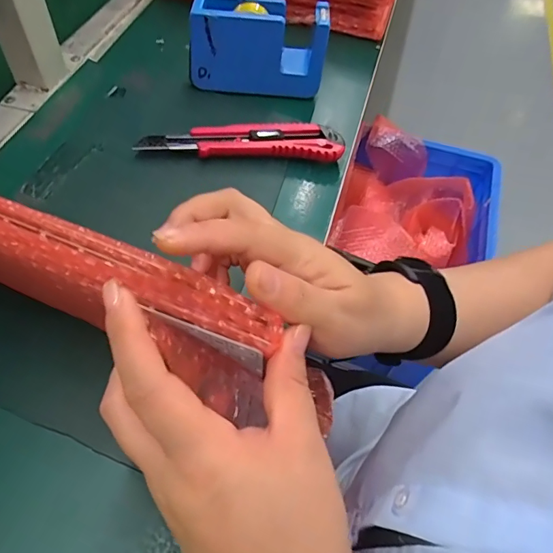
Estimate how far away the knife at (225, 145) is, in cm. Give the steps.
Edge pixels: (142, 138), (344, 146)
Actual size across the line of sight: about 18.3 cm
Size in the image = sqrt((344 - 142)^2 + (146 - 138)^2) = 202 px
Focal length: about 460 px
Depth = focal length * actual size / size in the image = 460 * 18.3 / 202 = 41.7 cm
